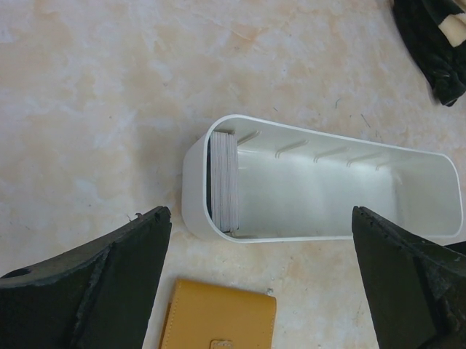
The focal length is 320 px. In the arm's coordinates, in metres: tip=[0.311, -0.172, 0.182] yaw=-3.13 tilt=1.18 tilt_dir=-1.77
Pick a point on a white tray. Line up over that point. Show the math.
White tray: at (313, 174)
Where the gripper would land: (178, 236)
Gap right in the picture ≈ 0.159 m
Gap up in the picture ≈ 0.082 m
Picture right, in the arm's axes = (cos(yaw), sin(yaw)) = (cos(-3.13), sin(-3.13)) = (-1.000, -0.012)
Picture up, in the arm's axes = (-sin(yaw), cos(yaw)) = (0.012, -1.000)
Move = gap right × picture right + gap up × picture up = 0.159 × (-1.000, -0.012) + 0.082 × (0.012, -1.000) = (-0.158, -0.084) m
New position = tip + move = (0.311, -0.172) + (-0.158, -0.084) = (0.153, -0.256) m
Distance to move = √((-0.158)² + (-0.084)²) = 0.179 m
Lined up to begin with (within 0.02 m)? 0.179 ≥ 0.02, so no
